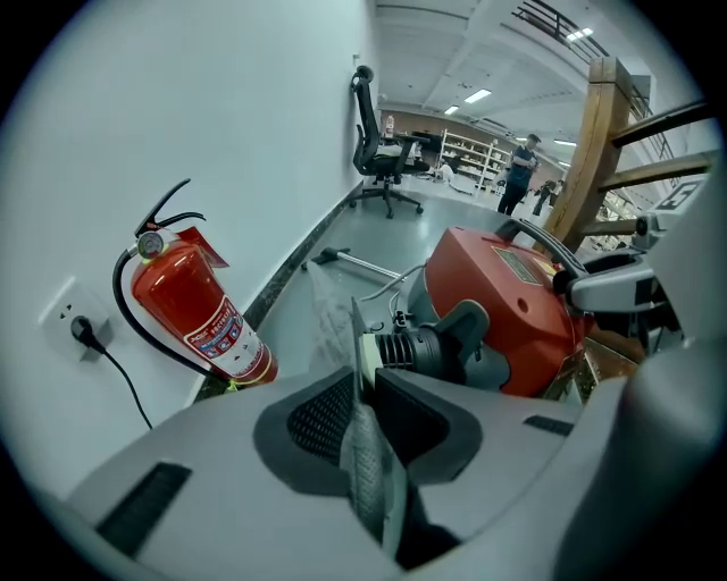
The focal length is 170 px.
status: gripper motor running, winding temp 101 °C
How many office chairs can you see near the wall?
Just one
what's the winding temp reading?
101 °C
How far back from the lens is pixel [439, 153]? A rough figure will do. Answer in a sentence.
I'd estimate 4239 millimetres.
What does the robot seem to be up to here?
It seems to be working close to a red and grey machine on the floor.
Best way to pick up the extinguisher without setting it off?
Hold the body, don't squeeze the lever
